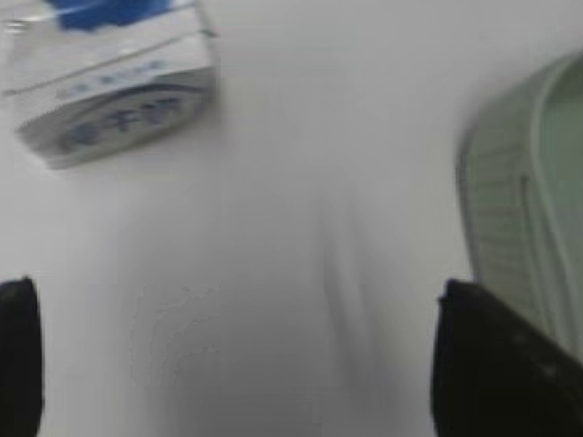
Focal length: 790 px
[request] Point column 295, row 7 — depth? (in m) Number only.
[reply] 0.330
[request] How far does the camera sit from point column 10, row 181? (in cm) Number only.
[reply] 30.6
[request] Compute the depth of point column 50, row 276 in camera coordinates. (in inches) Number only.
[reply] 12.2
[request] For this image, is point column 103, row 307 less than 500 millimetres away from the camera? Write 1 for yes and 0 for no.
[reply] 1
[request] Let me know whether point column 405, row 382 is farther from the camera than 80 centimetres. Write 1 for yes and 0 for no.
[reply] 0
